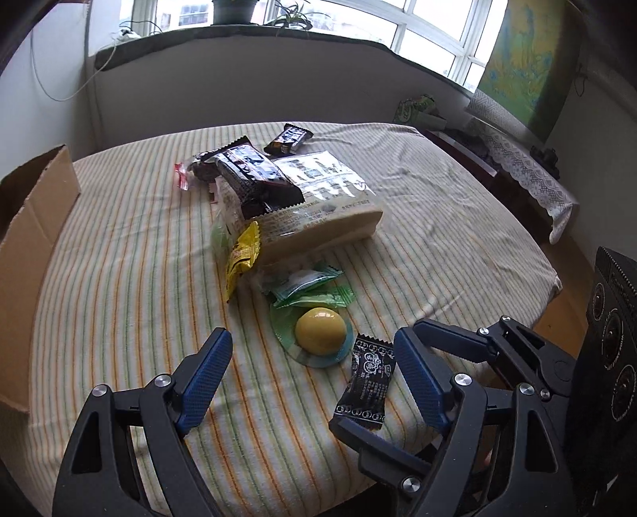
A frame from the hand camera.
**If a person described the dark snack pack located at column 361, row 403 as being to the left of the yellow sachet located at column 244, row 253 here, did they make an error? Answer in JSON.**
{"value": "yes"}

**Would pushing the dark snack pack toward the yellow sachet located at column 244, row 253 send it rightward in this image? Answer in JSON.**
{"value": "no"}

